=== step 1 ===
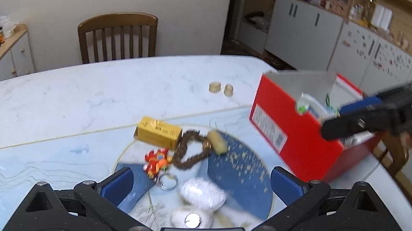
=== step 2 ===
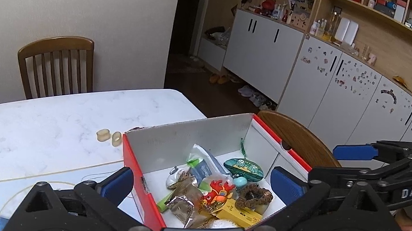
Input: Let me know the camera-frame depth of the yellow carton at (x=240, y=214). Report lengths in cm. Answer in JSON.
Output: {"result_cm": 32.2}
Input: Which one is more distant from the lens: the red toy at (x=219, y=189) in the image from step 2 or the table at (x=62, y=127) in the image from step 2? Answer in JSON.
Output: {"result": "table"}
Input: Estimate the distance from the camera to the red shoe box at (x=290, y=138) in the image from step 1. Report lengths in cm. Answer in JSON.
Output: {"result_cm": 34.2}
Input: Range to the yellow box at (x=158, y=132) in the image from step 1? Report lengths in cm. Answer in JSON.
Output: {"result_cm": 33.8}
